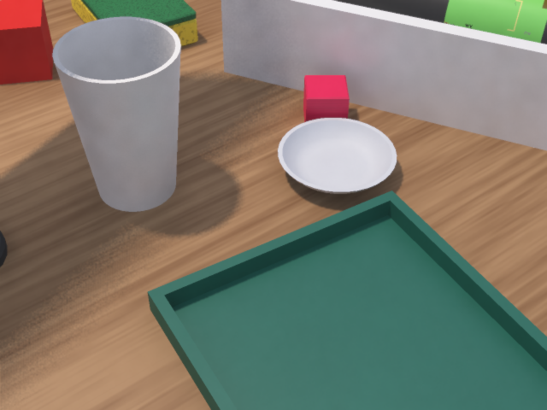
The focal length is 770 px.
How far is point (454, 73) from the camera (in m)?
0.541
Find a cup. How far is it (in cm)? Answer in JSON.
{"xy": [125, 109], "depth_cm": 43.6}
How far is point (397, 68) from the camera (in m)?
0.557
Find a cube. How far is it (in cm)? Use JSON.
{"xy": [326, 96], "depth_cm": 54.5}
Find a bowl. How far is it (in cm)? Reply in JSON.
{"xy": [337, 155], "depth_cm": 53.9}
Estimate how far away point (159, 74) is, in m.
0.431
